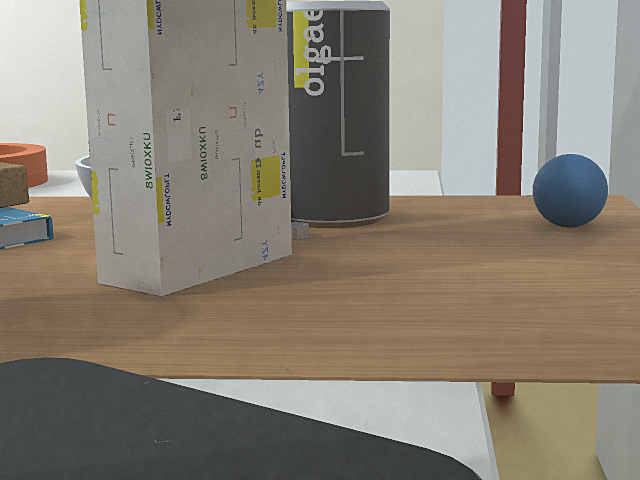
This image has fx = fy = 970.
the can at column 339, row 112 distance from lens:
519 mm
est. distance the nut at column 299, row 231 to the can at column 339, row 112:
68 mm
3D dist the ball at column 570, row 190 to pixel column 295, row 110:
152 mm
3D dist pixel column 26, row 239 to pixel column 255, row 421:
294 mm
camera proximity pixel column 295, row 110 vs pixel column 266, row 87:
pixel column 266, row 87
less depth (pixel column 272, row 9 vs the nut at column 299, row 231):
pixel column 272, row 9
